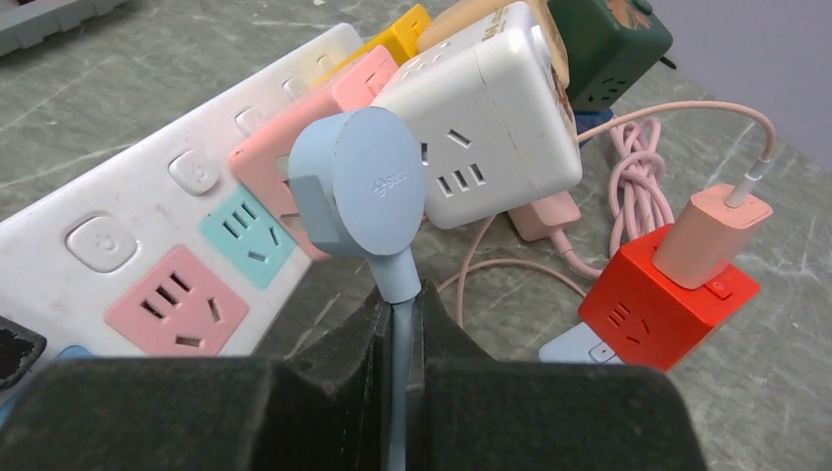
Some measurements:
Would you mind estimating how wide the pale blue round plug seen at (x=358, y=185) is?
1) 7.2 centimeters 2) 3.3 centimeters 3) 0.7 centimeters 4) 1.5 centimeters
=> 2) 3.3 centimeters
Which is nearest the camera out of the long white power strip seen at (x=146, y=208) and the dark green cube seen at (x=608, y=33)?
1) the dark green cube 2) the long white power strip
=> 2) the long white power strip
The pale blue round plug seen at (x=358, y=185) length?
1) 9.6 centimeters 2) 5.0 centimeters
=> 2) 5.0 centimeters
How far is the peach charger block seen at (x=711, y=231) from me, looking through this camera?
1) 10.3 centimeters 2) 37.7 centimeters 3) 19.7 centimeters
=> 3) 19.7 centimeters
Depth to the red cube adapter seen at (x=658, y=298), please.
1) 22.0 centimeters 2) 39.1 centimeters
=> 1) 22.0 centimeters
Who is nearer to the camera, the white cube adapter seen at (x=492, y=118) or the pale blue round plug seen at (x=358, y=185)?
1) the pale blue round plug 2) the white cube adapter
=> 1) the pale blue round plug
